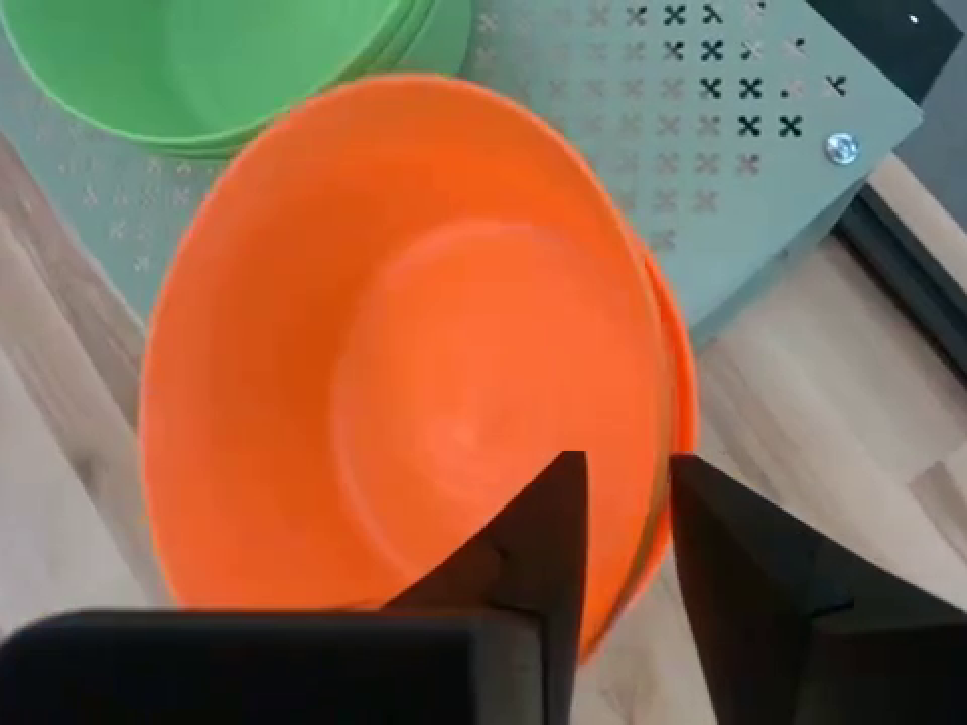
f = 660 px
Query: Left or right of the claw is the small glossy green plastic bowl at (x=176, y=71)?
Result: Left.
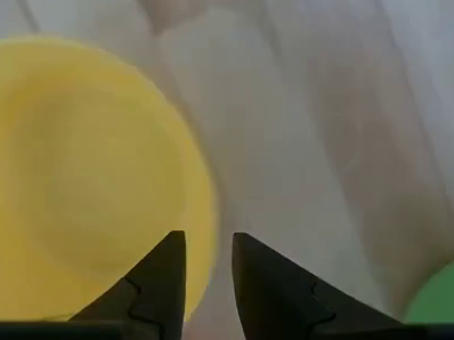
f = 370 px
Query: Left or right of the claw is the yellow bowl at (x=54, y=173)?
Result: Left.
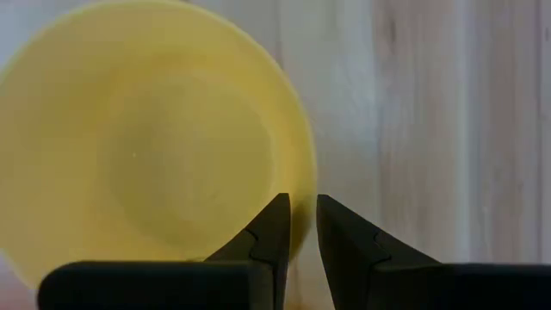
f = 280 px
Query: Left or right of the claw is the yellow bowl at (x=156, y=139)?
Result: Left.
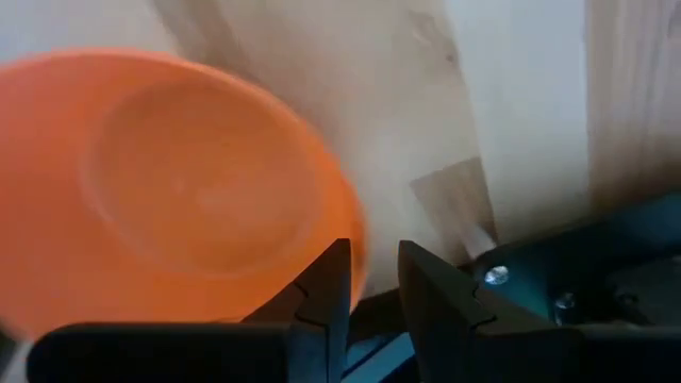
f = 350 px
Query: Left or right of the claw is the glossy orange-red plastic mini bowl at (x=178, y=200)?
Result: Left.
